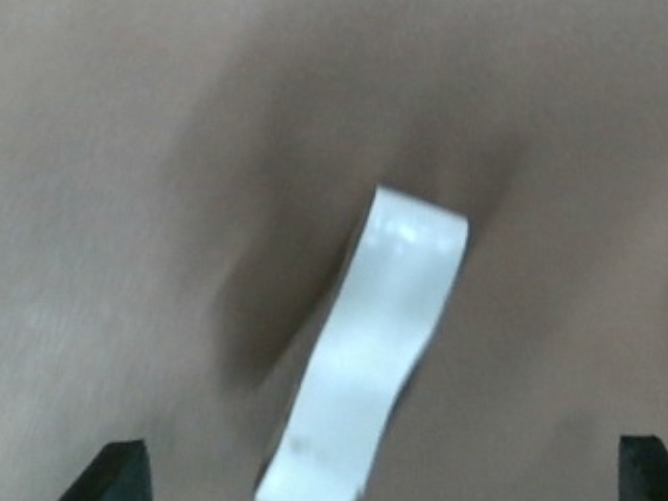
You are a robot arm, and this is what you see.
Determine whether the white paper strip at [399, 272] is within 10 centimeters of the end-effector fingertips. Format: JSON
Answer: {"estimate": true}
